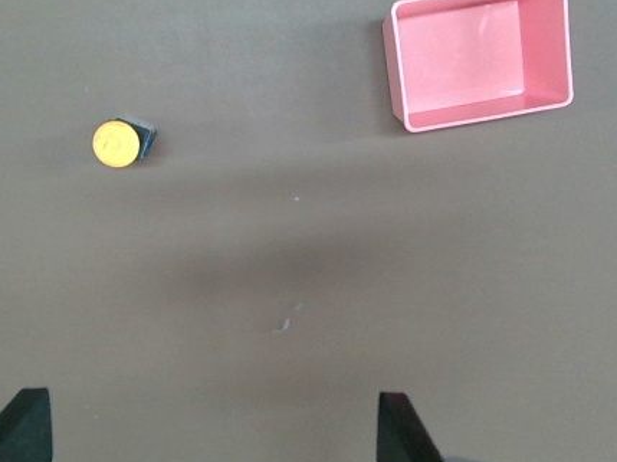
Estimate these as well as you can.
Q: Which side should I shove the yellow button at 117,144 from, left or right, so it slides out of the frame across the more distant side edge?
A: left
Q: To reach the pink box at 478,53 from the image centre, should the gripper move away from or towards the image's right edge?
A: towards
